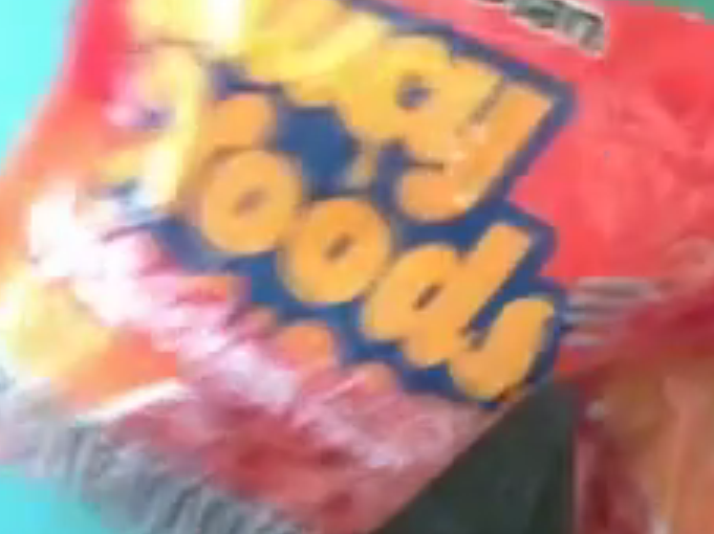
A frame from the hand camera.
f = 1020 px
Relative to the camera, the packet near (633,497) sits at a depth of 109 millimetres.
Going straight from the spot at (699,4) to the packet near (633,497) covers 86 millimetres.
In this image, the depth of the spot at (699,4) is roughly 155 millimetres.
Between the spot at (693,174) and the spot at (1,334), the object deeper in the scene is the spot at (1,334).
The spot at (177,284) is at a depth of 124 millimetres.
The range from the camera to the spot at (7,281) is 133 millimetres.
